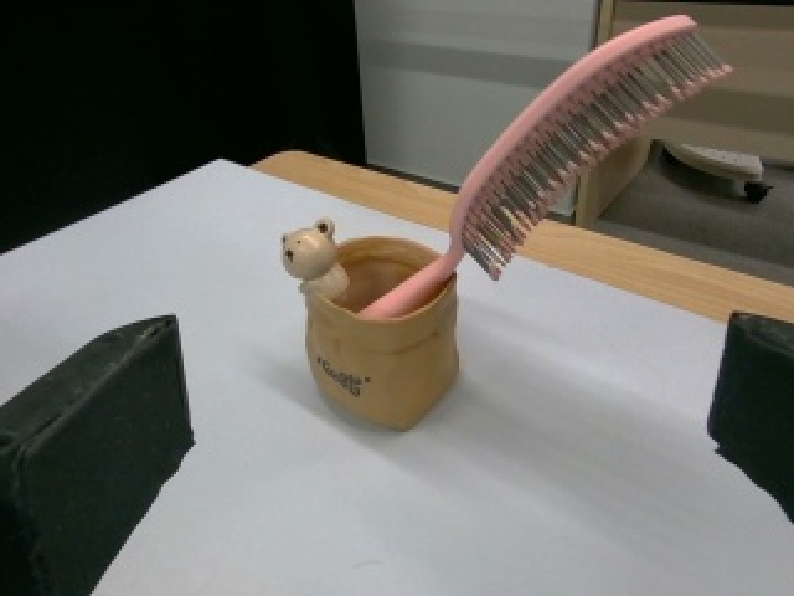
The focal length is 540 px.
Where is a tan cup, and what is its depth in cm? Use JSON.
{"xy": [385, 363], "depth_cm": 25.5}
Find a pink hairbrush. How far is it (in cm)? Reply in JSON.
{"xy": [651, 68], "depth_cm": 18.2}
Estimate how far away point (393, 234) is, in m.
0.452
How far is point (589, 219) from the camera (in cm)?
158.6
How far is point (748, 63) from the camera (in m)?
1.135
